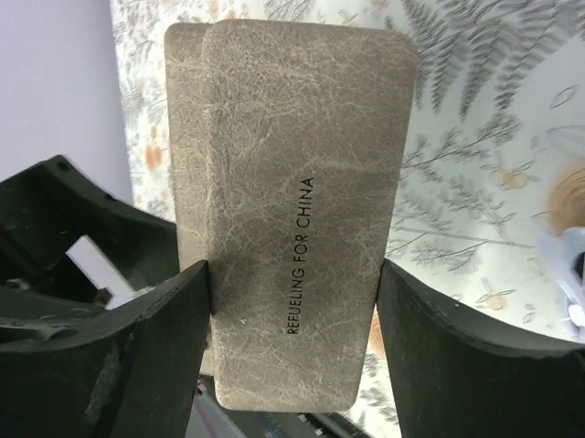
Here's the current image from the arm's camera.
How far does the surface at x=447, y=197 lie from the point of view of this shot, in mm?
233 millimetres.

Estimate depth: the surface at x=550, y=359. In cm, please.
4.4 centimetres.

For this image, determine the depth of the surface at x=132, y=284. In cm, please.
24.2 centimetres.

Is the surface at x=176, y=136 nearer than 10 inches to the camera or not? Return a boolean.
True

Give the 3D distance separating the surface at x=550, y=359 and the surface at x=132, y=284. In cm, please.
24.6 centimetres.

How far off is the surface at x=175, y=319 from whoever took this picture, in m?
0.099 metres.

